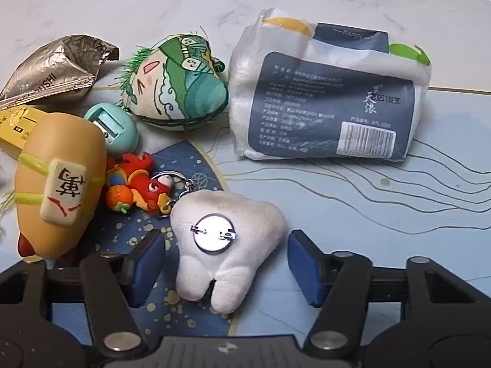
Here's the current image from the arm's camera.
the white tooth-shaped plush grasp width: 3.8 cm
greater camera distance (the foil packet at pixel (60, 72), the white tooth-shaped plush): The foil packet
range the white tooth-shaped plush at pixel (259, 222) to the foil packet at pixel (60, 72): 17.7 cm
